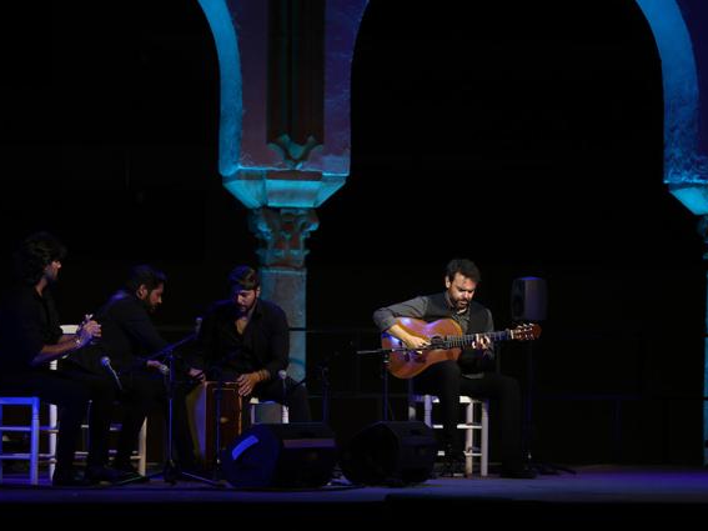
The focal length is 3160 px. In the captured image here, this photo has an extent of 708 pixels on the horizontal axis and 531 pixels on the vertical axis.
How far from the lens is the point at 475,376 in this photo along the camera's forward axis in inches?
655

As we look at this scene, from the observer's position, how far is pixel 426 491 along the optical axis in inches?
553

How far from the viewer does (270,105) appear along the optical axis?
17.9 meters

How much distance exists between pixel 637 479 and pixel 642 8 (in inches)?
148

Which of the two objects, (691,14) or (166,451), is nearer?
(166,451)

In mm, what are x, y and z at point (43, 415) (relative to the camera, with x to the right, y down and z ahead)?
(-2197, 1059, 22336)

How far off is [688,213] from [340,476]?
12.0m

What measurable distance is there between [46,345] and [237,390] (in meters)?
1.07

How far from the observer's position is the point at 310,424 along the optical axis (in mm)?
14739

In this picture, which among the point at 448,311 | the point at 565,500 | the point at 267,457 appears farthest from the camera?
the point at 448,311

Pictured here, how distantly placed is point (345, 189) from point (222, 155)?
9.84 metres

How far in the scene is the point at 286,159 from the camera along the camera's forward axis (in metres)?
17.8

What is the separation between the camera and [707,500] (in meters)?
12.1

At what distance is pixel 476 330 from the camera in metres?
16.7

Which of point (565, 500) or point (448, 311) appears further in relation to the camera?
point (448, 311)

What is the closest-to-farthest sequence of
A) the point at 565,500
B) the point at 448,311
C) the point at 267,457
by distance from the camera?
1. the point at 565,500
2. the point at 267,457
3. the point at 448,311

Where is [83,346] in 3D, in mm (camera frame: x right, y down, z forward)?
(-1272, 381, 14845)

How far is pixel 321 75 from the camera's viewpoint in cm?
1802

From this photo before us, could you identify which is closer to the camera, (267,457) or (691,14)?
(267,457)

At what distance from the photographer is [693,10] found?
18.7 metres

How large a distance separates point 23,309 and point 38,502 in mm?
4059

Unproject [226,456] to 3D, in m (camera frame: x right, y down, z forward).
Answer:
(-0.59, 0.88, 14.58)

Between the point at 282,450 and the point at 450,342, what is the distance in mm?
2348
